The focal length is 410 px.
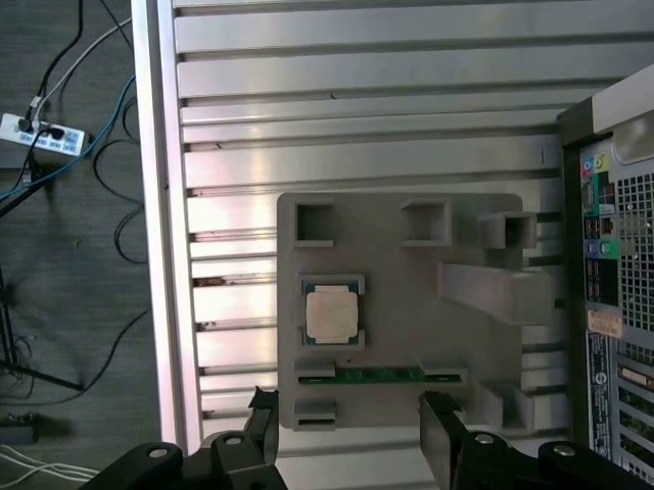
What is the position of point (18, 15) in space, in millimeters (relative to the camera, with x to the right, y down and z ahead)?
(-879, -676, 1152)

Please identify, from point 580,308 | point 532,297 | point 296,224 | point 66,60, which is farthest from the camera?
point 66,60

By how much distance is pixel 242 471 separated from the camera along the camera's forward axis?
9.2 cm

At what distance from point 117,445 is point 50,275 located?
21.31 inches

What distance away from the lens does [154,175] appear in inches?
13.89

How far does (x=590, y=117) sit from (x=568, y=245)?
10.6cm

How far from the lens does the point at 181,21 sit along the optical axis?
35.3cm

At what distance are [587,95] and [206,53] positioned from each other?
1.130 ft

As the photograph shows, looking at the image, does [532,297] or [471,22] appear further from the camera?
[471,22]

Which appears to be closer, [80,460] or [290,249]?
[290,249]

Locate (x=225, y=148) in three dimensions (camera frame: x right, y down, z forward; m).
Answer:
(-0.089, -0.091, 0.358)

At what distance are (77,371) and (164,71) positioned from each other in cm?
113.4

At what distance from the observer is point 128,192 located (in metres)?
1.16

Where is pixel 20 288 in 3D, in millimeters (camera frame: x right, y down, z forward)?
(-887, 109, 1166)

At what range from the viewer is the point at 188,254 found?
1.174ft

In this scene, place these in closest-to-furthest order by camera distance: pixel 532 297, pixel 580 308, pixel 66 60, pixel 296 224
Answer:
pixel 532 297
pixel 296 224
pixel 580 308
pixel 66 60

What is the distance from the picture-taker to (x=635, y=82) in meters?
0.27

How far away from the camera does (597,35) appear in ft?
1.19

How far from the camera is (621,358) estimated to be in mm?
330

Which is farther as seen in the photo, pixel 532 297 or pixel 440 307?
pixel 440 307

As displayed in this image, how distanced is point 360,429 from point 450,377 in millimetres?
96

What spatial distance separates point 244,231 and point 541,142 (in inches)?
10.95

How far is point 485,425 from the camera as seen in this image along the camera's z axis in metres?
0.34
